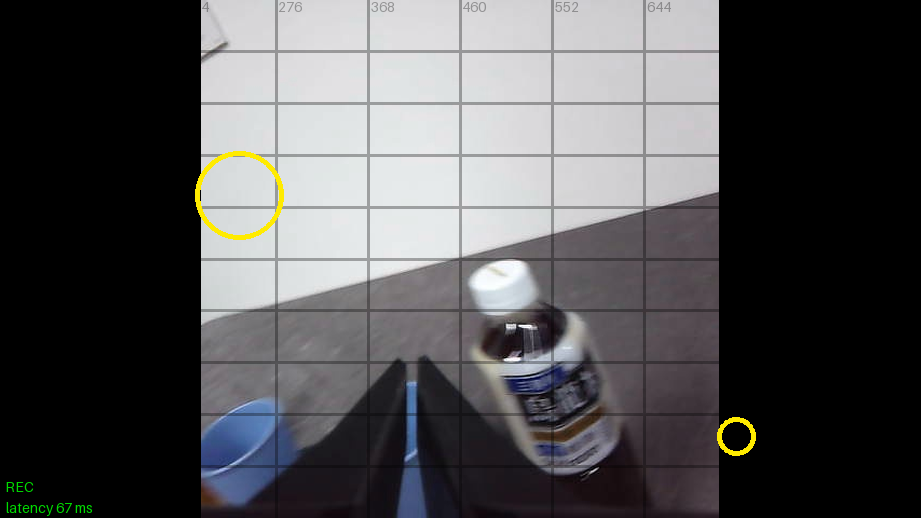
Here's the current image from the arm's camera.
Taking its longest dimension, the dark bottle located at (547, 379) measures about 124mm.
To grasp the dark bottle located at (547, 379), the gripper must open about 55mm.
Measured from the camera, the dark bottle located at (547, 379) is 238mm away.
